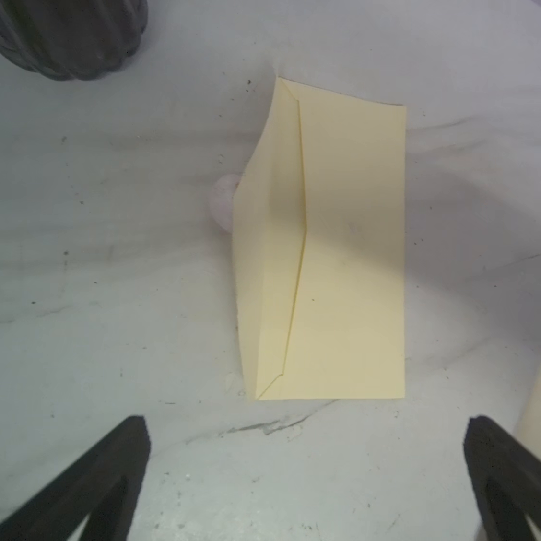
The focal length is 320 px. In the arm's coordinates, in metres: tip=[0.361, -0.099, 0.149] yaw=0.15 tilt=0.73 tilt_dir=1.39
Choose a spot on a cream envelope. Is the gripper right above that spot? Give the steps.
Cream envelope: pixel (351, 247)
Where the gripper would land: (258, 374)
Offset right in the picture ≈ 0.067 m
Offset up in the picture ≈ 0.085 m
Picture right, in the arm's axes = (cos(yaw), sin(yaw)) = (cos(0.15), sin(0.15)) = (0.989, 0.149)
Picture up, in the arm's axes = (-sin(yaw), cos(yaw)) = (-0.149, 0.989)
Move = offset right × picture right + offset up × picture up = 0.067 × (0.989, 0.149) + 0.085 × (-0.149, 0.989) = (0.054, 0.094) m
Goal = tip + move = (0.361, -0.099) + (0.054, 0.094) = (0.415, -0.005) m
Distance to move = √(0.054² + 0.094²) = 0.108 m
Lined up (within 0.02 m)? 0.108 ≥ 0.02, so no
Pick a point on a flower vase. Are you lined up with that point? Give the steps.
Flower vase: pixel (57, 18)
Where the gripper would land: (258, 374)
Offset right in the picture ≈ -0.117 m
Offset up in the picture ≈ 0.180 m
Picture right, in the arm's axes = (cos(yaw), sin(yaw)) = (cos(0.15), sin(0.15)) = (0.989, 0.149)
Picture up, in the arm's axes = (-sin(yaw), cos(yaw)) = (-0.149, 0.989)
Move = offset right × picture right + offset up × picture up = -0.117 × (0.989, 0.149) + 0.180 × (-0.149, 0.989) = (-0.143, 0.161) m
Goal = tip + move = (0.361, -0.099) + (-0.143, 0.161) = (0.218, 0.062) m
Distance to move = √((-0.143)² + 0.161²) = 0.215 m
Lined up (within 0.02 m)? 0.215 ≥ 0.02, so no
